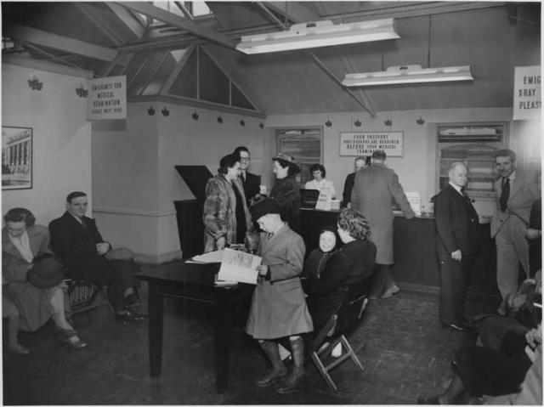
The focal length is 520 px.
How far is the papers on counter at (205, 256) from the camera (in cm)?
419.5
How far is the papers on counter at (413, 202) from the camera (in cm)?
654.7
